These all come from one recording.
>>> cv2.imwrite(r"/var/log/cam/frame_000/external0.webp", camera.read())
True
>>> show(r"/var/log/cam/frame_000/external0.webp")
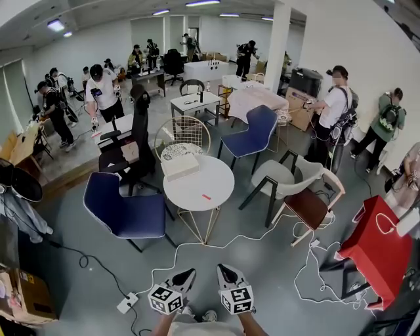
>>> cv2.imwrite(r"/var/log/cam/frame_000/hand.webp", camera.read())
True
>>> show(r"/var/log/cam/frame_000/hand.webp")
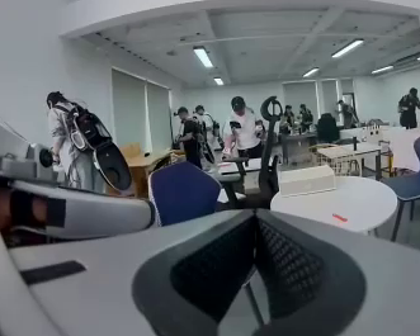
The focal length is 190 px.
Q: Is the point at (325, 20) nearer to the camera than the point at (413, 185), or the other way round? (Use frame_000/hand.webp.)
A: The point at (413, 185).
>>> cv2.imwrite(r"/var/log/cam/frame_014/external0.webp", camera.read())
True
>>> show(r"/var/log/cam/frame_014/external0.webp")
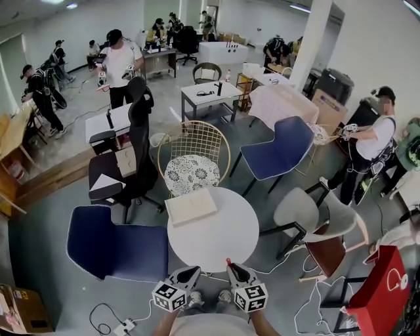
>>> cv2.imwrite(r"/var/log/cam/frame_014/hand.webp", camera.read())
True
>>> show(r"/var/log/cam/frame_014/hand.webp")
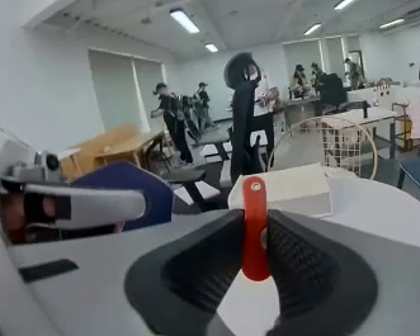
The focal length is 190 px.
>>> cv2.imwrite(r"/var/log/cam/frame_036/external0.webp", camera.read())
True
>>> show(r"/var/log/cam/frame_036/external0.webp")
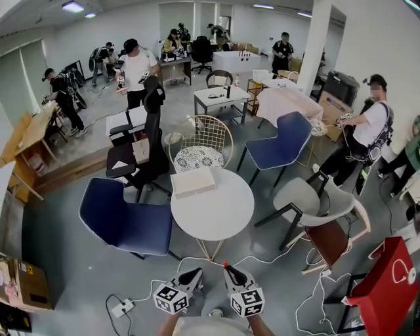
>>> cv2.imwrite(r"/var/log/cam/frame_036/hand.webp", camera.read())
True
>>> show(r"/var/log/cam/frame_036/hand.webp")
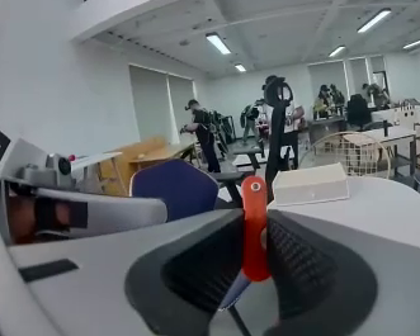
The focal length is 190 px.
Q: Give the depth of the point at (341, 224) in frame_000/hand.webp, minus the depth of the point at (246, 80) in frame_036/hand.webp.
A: -3830 millimeters.
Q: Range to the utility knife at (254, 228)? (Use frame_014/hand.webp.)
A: 117 millimeters.
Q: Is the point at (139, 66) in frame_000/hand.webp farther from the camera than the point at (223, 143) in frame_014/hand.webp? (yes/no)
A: Yes.
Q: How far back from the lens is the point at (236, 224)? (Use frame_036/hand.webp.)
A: 111 millimeters.
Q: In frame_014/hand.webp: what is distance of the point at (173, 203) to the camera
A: 894 millimeters.
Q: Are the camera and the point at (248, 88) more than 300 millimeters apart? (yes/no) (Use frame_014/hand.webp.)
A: Yes.
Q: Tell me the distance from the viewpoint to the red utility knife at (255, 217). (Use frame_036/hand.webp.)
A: 114 millimeters.
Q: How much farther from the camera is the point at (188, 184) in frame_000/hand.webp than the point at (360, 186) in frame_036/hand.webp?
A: 514 millimeters.
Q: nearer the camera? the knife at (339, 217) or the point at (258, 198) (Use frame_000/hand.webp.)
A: The knife at (339, 217).
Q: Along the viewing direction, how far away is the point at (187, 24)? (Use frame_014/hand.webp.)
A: 2950 millimeters.
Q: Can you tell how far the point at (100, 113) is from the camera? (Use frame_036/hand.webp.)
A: 2879 millimeters.
